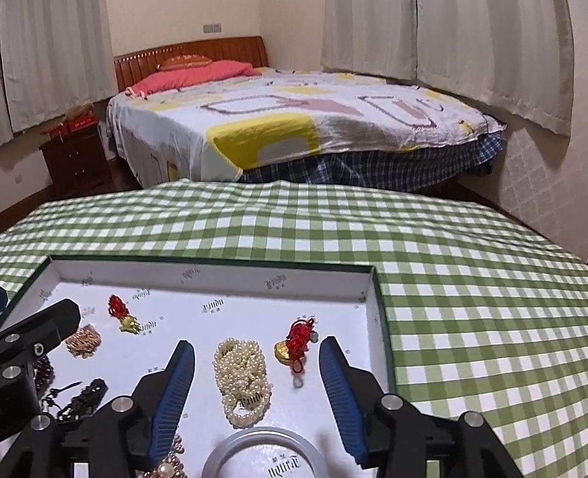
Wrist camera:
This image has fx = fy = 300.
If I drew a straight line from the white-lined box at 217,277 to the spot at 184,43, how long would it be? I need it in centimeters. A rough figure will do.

I get 251 cm.

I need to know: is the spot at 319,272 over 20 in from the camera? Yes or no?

No

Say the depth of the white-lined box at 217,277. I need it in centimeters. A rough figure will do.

The depth is 23 cm.

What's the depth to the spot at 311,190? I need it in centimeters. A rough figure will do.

I'd say 44 cm.

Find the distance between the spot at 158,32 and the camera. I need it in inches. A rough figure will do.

It's about 70 in away.

